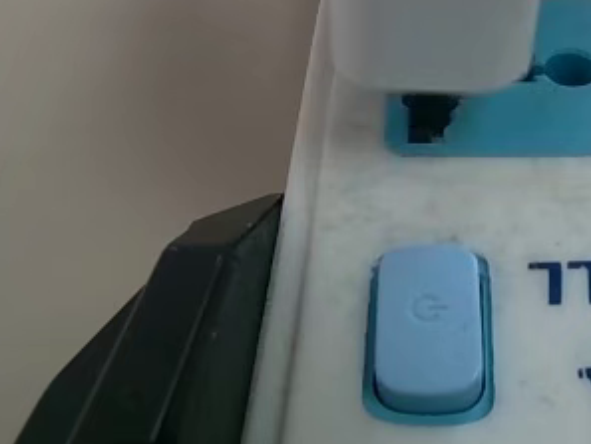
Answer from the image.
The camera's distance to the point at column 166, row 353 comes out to 2.7in.
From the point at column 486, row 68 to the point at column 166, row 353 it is 1.9in.
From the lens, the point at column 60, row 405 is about 2.7in away.
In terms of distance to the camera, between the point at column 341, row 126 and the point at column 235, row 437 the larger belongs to the point at column 341, row 126.
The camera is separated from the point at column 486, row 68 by 3.5in.
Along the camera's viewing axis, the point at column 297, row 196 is 3.8in out.
